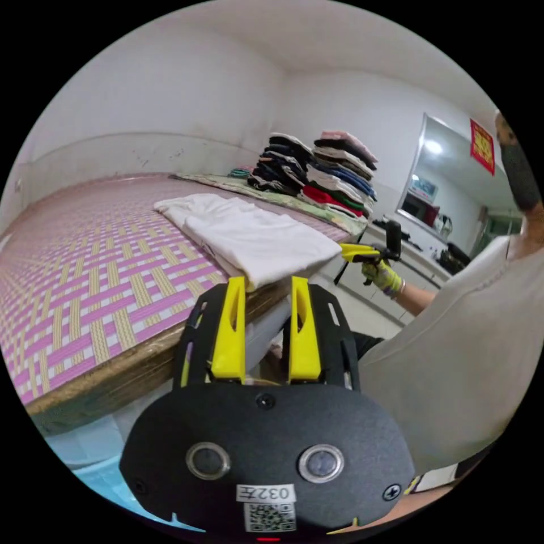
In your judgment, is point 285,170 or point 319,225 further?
point 285,170

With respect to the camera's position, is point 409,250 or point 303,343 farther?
point 409,250

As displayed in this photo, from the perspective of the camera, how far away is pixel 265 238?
0.317 metres

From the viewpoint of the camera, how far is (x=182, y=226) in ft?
0.899

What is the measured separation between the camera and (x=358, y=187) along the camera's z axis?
734 millimetres

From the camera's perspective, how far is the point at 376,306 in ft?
4.898

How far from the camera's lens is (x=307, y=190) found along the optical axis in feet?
2.714

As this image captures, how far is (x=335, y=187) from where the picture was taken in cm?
69.3

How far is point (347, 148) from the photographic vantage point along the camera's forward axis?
0.590 meters

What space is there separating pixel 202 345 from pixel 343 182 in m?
0.897

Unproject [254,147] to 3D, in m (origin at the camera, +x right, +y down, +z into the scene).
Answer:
(-0.296, -1.944, 1.877)

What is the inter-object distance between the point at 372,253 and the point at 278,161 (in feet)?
2.893

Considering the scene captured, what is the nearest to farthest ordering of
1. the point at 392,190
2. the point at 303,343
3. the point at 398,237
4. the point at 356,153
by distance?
the point at 303,343, the point at 398,237, the point at 356,153, the point at 392,190

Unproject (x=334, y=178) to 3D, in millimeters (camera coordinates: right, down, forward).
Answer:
(295, -492, 661)

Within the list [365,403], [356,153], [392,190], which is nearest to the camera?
[365,403]

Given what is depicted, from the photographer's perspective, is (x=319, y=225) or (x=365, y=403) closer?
(x=365, y=403)

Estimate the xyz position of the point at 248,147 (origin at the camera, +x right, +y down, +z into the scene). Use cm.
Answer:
(-37.1, -189.1, 183.0)

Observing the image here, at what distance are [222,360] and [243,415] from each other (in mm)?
29

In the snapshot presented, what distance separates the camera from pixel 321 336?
7.7 centimetres

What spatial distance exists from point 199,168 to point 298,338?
2261 mm

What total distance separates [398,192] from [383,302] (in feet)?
4.004

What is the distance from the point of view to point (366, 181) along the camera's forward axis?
28.56 inches

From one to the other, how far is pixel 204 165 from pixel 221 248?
210.3 centimetres
